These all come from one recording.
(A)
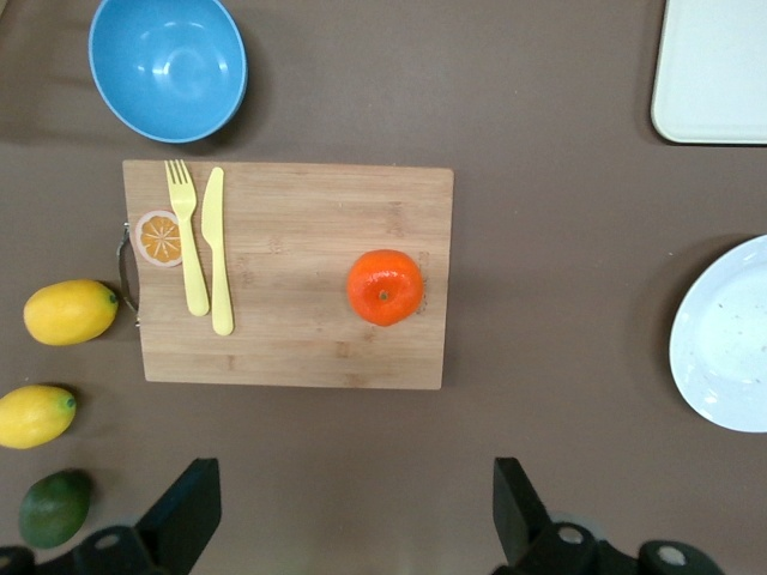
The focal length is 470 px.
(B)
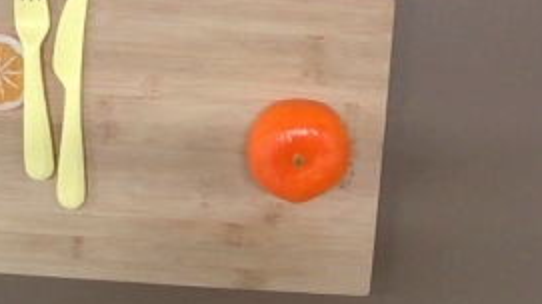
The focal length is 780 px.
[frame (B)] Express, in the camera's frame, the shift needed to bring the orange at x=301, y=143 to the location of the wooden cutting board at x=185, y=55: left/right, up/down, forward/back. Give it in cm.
left by 8.6, up by 6.2 and forward by 4.7
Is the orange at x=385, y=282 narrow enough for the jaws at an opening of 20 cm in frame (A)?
yes
